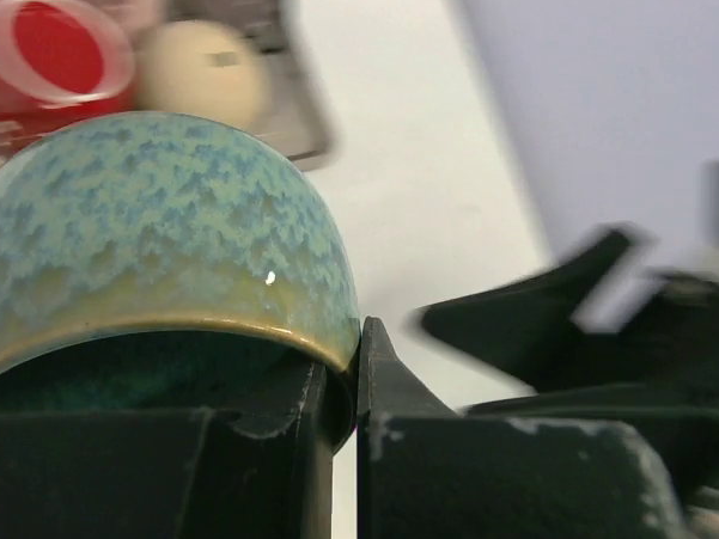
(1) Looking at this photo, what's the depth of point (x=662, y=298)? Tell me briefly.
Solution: Point (x=662, y=298) lies at roughly 22.5 cm from the camera.
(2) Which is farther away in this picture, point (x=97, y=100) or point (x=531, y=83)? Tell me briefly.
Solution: For point (x=97, y=100) versus point (x=531, y=83), the deeper object is point (x=531, y=83).
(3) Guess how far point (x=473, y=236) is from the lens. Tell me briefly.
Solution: The distance between the lens and point (x=473, y=236) is 65.5 cm.
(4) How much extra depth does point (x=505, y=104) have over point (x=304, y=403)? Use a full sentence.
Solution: Along the optical axis, point (x=505, y=104) lies beyond point (x=304, y=403) by 71.4 cm.
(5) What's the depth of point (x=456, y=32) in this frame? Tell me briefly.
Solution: In camera coordinates, point (x=456, y=32) has a depth of 73.9 cm.
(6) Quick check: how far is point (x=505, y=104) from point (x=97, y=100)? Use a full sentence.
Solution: The real-world distance between point (x=505, y=104) and point (x=97, y=100) is approximately 67.0 cm.
